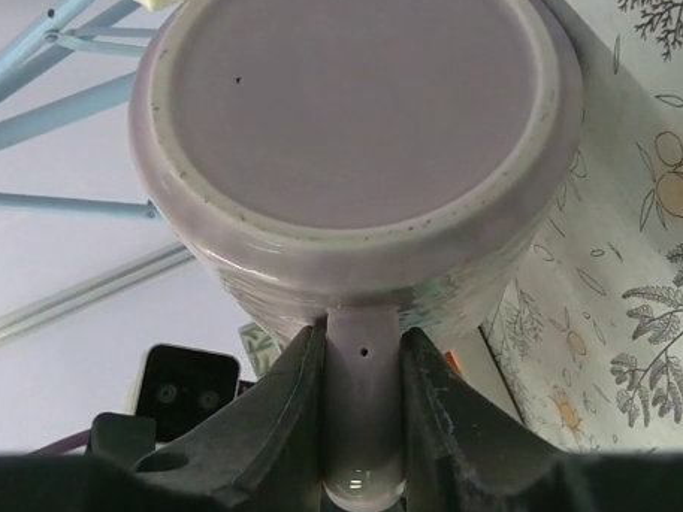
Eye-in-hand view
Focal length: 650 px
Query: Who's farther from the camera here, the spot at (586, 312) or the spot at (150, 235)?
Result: the spot at (150, 235)
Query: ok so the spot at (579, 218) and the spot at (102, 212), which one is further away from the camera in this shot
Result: the spot at (102, 212)
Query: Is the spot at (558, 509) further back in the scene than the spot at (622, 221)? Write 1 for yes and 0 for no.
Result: 0
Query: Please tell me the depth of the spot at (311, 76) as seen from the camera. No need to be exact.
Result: 0.15m
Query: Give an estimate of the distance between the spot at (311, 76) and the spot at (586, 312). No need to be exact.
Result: 0.12m
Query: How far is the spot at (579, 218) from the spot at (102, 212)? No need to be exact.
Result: 0.43m
